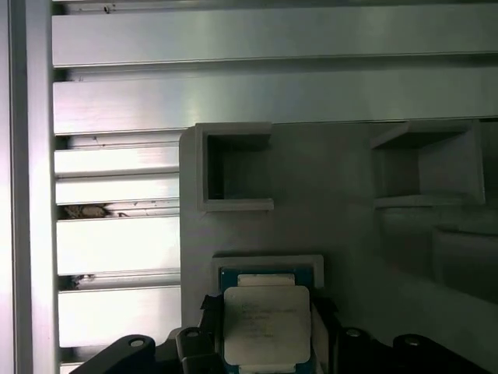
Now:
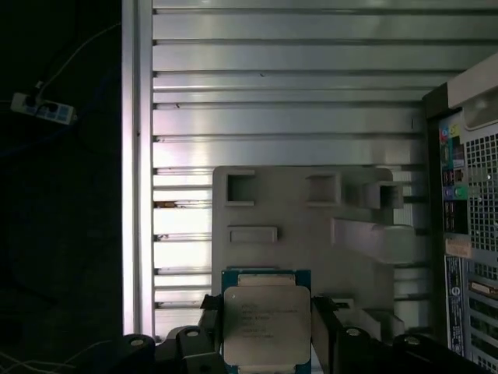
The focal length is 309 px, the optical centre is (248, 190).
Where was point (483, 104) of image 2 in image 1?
out of view
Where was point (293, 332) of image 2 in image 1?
moved
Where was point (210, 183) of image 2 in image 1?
[174, 164]
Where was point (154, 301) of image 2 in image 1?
out of view
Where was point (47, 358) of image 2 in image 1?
out of view
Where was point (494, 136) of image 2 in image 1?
out of view
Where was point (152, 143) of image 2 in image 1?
[52, 85]
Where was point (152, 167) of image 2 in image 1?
[54, 134]
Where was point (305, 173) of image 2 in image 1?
[373, 136]
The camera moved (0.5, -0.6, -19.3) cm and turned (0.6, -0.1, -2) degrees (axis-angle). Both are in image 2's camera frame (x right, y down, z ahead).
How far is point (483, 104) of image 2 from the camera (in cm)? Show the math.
Same point in image 1: out of view, so can't triangulate
Depth by eye: about 29.9 cm
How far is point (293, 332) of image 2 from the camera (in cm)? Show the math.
Same point in image 1: it moved, so can't triangulate
Depth by eye: about 14.5 cm
